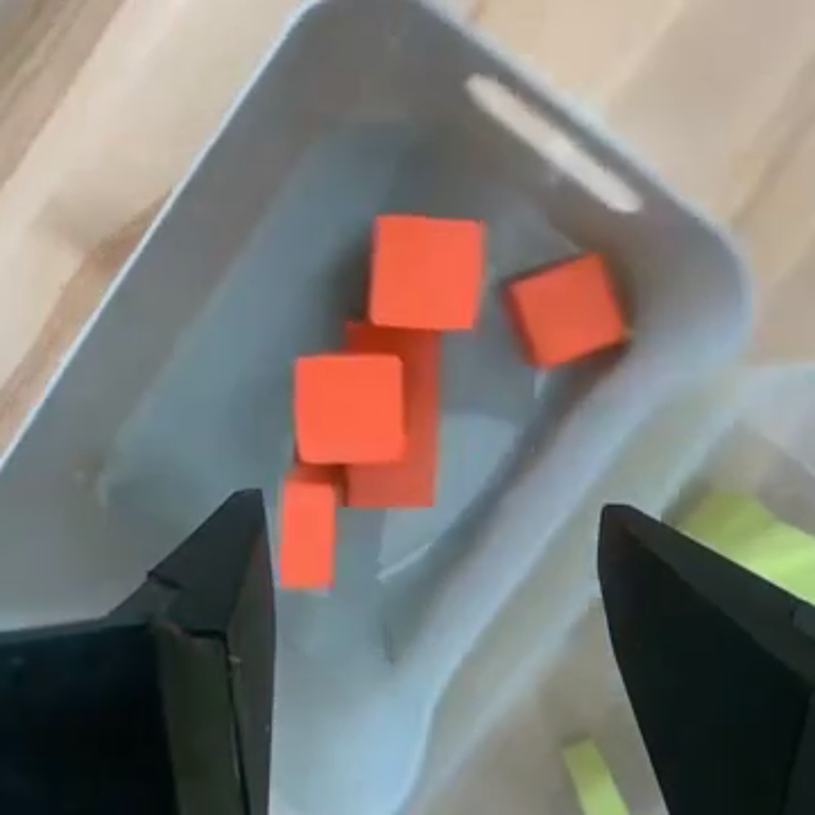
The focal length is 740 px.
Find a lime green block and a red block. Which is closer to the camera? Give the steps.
Lime green block: at (589, 770), depth ≈ 27.6 cm
Red block: at (429, 252), depth ≈ 20.4 cm
Compare the depths: 20.4 < 27.6
Closer to the camera: red block
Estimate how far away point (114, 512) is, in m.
0.263
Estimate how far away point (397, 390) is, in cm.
21.4
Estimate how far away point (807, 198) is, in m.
0.270
